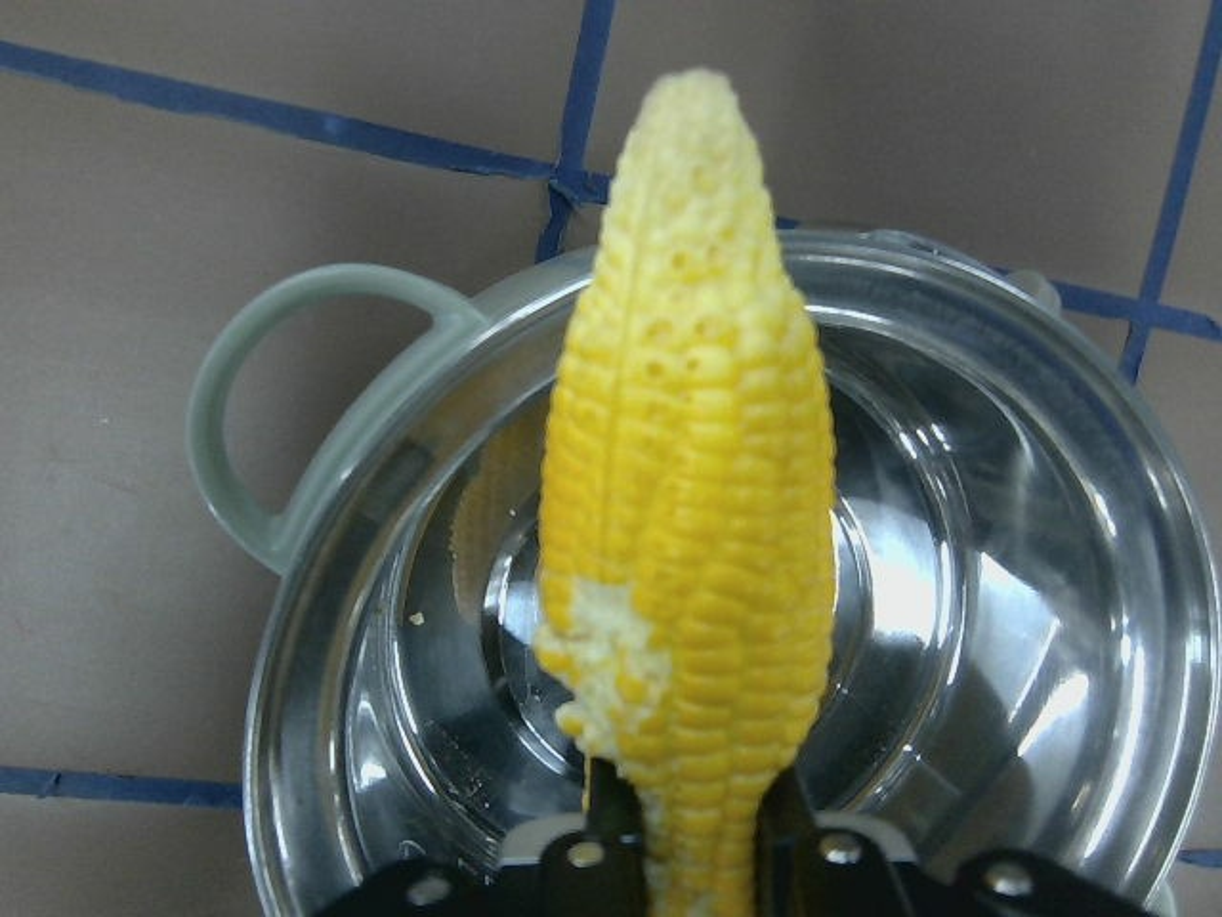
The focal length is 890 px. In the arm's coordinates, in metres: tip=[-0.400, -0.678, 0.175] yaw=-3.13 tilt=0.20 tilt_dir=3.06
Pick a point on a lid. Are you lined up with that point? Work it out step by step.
Lid: pixel (1020, 702)
Spot straight below the gripper: (559, 556)
Gap right in the picture: about 0.132 m
Gap up in the picture: about -0.035 m
Picture right, in the arm's axes = (cos(yaw), sin(yaw)) = (cos(-3.13), sin(-3.13)) = (-1.000, -0.012)
Picture up, in the arm's axes = (-sin(yaw), cos(yaw)) = (0.012, -1.000)
Move = gap right * picture right + gap up * picture up = 0.132 * (-1.000, -0.012) + (-0.035) * (0.012, -1.000) = (-0.132, 0.033) m
Target = tip + move = (-0.400, -0.678) + (-0.132, 0.033) = (-0.532, -0.645) m
Distance to move = sqrt((-0.132)^2 + 0.033^2) = 0.136 m
Lined up (within 0.02 m)? 0.136 >= 0.02, so no
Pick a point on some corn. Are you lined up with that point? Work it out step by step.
Corn: pixel (690, 562)
Spot straight below the gripper: (559, 556)
Gap right in the picture: about -0.007 m (as if seen from straight overhead; perspective puts the point's pixel right of the landing spot)
Gap up in the picture: about 0.049 m
Picture right, in the arm's axes = (cos(yaw), sin(yaw)) = (cos(-3.13), sin(-3.13)) = (-1.000, -0.012)
Picture up, in the arm's axes = (-sin(yaw), cos(yaw)) = (0.012, -1.000)
Move = gap right * picture right + gap up * picture up = -0.007 * (-1.000, -0.012) + 0.049 * (0.012, -1.000) = (0.008, -0.049) m
Target = tip + move = (-0.400, -0.678) + (0.008, -0.049) = (-0.392, -0.727) m
Distance to move = sqrt(0.008^2 + (-0.049)^2) = 0.050 m
Lined up (within 0.02 m)? 0.050 >= 0.02, so no
